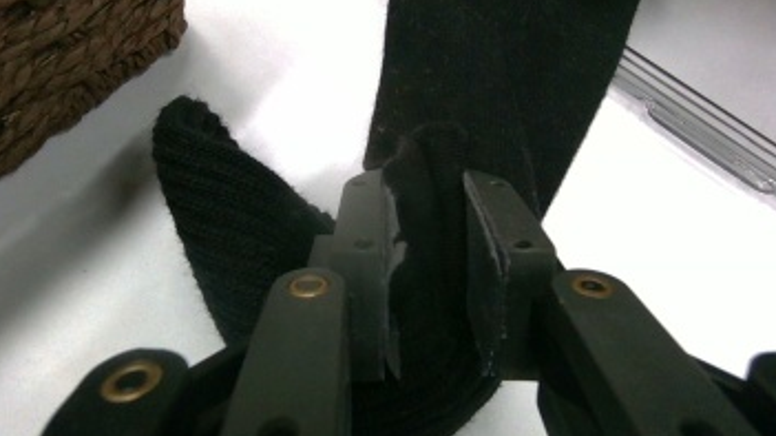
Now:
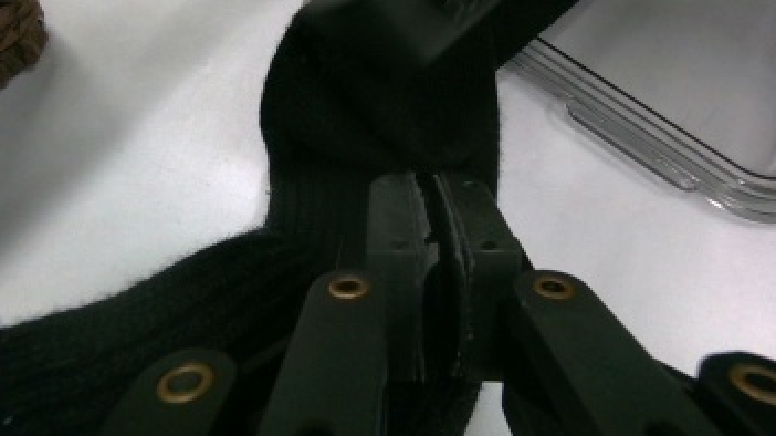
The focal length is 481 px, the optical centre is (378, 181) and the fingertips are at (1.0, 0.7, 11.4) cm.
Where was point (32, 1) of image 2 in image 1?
out of view
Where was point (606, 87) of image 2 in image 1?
[687, 92]
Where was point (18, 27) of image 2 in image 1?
[169, 16]
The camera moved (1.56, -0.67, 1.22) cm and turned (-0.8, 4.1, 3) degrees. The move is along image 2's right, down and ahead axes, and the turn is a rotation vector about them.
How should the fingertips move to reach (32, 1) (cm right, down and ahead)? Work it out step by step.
Same point in image 1: out of view, so can't triangulate
Estimated depth ≈ 10.8 cm
Right of the camera = (x − centre x) × depth ÷ focal length = (32 − 378) × 10.8 ÷ 481 = -7.8 cm
Down from the camera = (y − centre y) × depth ÷ focal length = (1 − 181) × 10.8 ÷ 481 = -4.0 cm
From the fingertips = (right, down, depth) − fingertips = (-7.8, -4.0, 10.8) − (1.0, 0.7, 11.4) = (-8.8, -4.7, -0.6) cm
Between the fingers? no
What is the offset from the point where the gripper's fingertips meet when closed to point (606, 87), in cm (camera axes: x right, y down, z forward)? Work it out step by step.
Same point in image 1: (687, 92)
Lens distortion: small
With the camera's turn undone = (687, 92) rotated by (0.8, -4.1, -3) degrees = (636, 74)
Disparity in x = 636 − 606 = 30 px
Pixels from centre = 636 − 378 = 258 px
Depth = (focal length × move right − pixels from centre × move ahead) ÷ disparity = (481 × 1.56 − 258 × 1.22) ÷ 30 = (750.36 − 314.76) ÷ 30 = 435.6 ÷ 30 = 14.5 cm
Right of the camera = (x − centre x) × depth ÷ focal length = (606 − 378) × 14.5 ÷ 481 = 6.9 cm
Down from the camera = (y − centre y) × depth ÷ focal length = (87 − 181) × 14.5 ÷ 481 = -2.8 cm
From the fingertips = (right, down, depth) − fingertips = (6.9, -2.8, 14.5) − (1.0, 0.7, 11.4) = (5.9, -3.5, 3.1) cm
Between the fingers? no
